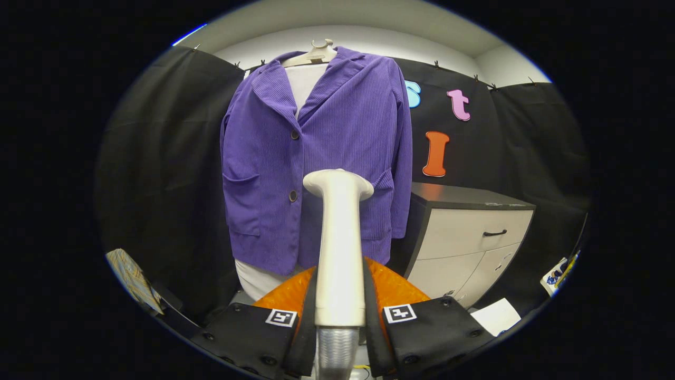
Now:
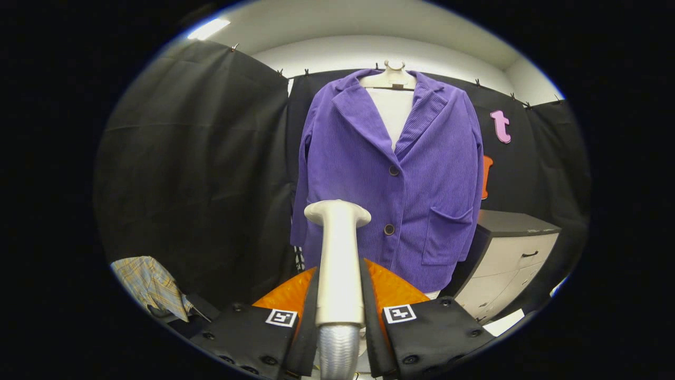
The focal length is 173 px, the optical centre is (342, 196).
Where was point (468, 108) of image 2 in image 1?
[392, 73]
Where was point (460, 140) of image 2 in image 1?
[374, 100]
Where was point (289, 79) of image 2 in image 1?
[245, 71]
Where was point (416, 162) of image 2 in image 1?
[320, 125]
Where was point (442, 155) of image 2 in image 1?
[351, 116]
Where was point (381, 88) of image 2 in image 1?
[301, 65]
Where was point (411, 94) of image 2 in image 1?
[326, 65]
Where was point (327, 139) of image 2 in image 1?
[242, 115]
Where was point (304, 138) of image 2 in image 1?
[224, 118]
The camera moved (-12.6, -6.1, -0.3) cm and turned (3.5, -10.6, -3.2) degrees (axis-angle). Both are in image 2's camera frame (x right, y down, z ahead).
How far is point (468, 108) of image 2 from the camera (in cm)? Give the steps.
Match in image 1: (392, 73)
Lens distortion: too large to triangulate
Depth by eye ≈ 28.8 cm
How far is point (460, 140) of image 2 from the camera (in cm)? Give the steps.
Match in image 1: (374, 100)
Lens distortion: too large to triangulate
Depth by eye ≈ 29.4 cm
